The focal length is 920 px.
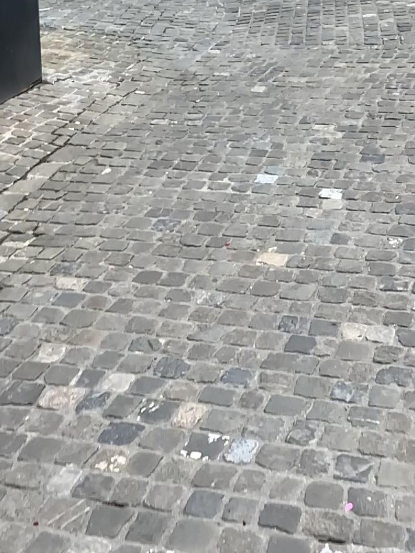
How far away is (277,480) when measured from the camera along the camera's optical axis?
7.29 feet

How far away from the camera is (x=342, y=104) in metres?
4.80

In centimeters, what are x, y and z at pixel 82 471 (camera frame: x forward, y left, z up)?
(231, 31, -48)

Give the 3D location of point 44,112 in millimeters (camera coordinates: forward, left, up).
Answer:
(4912, 854, 860)

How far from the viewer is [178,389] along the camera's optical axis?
260 centimetres

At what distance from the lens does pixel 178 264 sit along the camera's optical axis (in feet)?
10.8

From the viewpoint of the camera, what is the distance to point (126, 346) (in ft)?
9.28

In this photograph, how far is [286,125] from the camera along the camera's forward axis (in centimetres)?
457

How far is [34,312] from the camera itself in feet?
10.1

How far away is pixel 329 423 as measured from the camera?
240 cm

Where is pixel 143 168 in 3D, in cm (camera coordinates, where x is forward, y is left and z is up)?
(418, 29, 48)

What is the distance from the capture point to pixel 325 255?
3268 millimetres
